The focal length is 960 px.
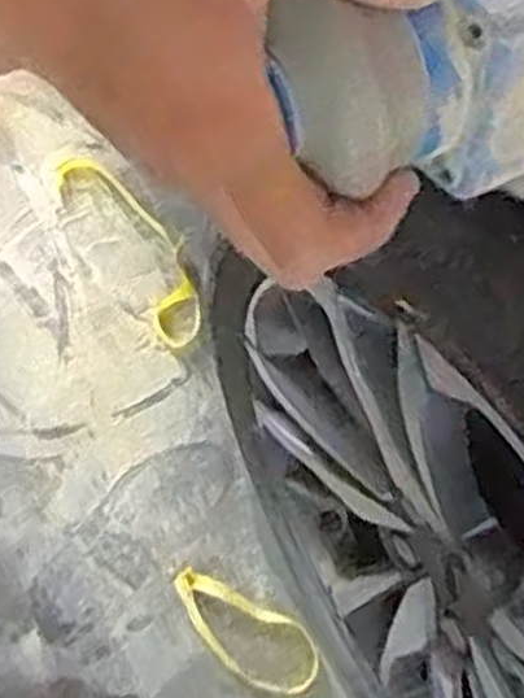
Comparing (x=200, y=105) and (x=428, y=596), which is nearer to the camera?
(x=200, y=105)

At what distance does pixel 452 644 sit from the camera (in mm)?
761

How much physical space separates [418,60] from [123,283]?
0.900 metres

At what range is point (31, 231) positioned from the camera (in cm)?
113.1

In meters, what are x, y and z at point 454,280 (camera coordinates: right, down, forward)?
(0.090, -0.033, 0.466)

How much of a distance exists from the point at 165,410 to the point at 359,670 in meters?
0.325

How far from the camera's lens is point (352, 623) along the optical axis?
90.6 cm

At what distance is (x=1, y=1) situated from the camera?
248 mm

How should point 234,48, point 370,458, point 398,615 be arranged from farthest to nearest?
point 398,615
point 370,458
point 234,48

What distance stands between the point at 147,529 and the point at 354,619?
244 millimetres

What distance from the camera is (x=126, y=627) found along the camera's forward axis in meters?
0.996

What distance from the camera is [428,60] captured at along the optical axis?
9.67 inches

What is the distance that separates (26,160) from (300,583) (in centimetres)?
59.1

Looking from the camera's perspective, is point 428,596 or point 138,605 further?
point 138,605

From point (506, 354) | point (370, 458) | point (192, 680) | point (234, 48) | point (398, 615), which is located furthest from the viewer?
point (192, 680)

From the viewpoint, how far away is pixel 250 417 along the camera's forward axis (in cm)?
91.1

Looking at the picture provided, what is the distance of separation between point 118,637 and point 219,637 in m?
0.102

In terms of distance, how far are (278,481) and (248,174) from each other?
2.318 ft

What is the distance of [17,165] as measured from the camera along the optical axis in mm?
1151

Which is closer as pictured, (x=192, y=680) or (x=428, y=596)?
(x=428, y=596)

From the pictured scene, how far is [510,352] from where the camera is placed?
463 mm

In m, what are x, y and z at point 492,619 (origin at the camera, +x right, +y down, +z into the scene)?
(0.147, 0.173, 0.673)

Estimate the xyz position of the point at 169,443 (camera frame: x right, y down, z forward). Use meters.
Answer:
(-0.104, 0.102, 1.063)
